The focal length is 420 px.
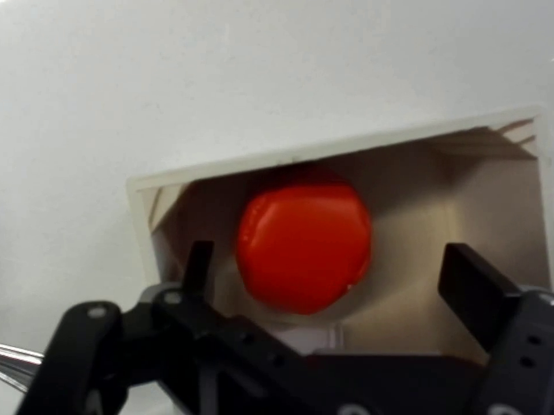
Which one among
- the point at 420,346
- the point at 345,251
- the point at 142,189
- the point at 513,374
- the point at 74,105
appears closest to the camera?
the point at 513,374

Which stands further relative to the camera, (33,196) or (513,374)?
(33,196)

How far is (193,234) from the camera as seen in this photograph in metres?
0.19

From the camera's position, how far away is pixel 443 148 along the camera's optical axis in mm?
188

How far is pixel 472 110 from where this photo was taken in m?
0.20

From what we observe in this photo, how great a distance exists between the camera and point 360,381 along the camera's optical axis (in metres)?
0.09

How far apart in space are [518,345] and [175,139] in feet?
0.48

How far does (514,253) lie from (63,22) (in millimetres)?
203

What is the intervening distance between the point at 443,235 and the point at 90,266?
163 millimetres

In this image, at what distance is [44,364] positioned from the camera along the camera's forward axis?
0.09 metres

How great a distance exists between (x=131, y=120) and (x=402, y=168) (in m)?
0.12

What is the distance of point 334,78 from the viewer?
0.19 m

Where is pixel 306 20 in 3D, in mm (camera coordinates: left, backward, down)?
(-12, -186, -82)

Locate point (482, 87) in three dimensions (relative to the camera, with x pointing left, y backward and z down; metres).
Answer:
(-0.091, -0.196, -0.053)

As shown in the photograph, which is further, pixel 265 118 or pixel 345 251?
pixel 265 118

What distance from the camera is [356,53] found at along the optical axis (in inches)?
7.46

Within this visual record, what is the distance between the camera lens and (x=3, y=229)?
185 millimetres
